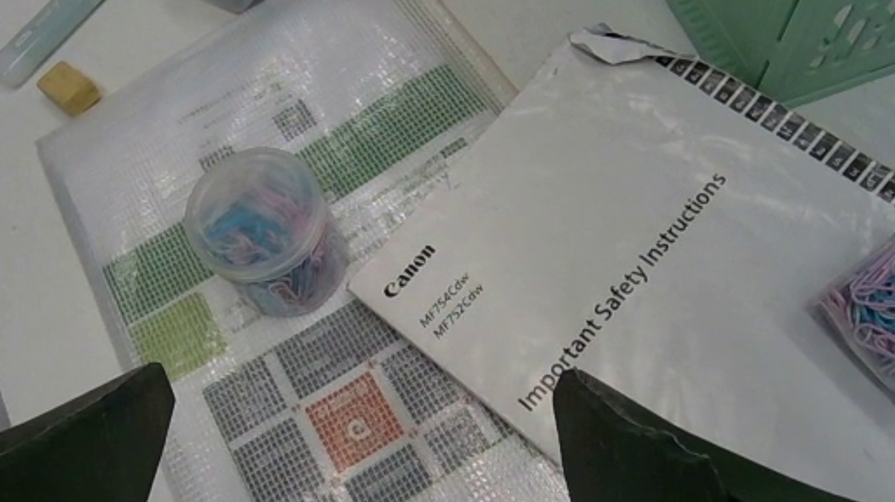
[INFO] the small round container located at (x=259, y=222)_width (centimeters): 5.6
[INFO] the small round container located at (x=259, y=222) z-depth (centimeters): 29.1
